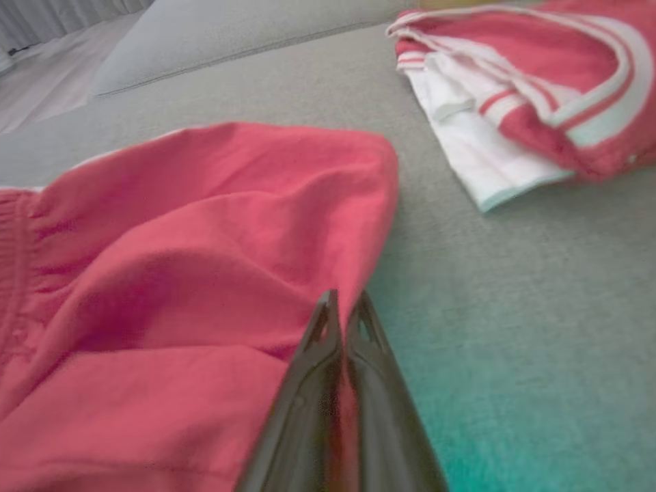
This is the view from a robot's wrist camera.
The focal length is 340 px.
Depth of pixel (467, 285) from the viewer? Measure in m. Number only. 0.122
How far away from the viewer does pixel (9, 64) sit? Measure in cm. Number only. 258.2
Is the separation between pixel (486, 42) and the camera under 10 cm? no
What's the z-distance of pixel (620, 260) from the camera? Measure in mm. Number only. 115
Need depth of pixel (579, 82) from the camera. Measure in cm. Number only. 14.5
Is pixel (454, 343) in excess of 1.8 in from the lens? yes
